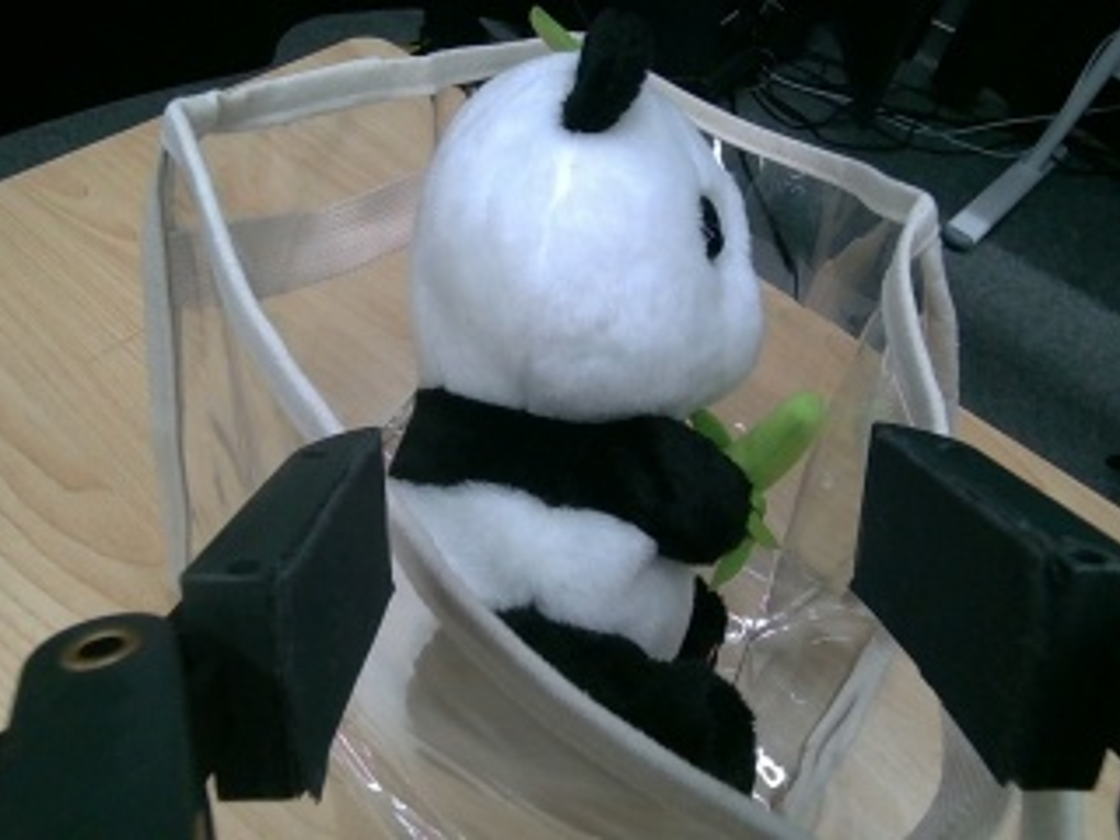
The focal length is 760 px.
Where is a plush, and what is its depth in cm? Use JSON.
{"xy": [582, 274], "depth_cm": 17.8}
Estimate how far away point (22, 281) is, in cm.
39.4
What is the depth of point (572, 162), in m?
0.179
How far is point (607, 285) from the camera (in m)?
0.179
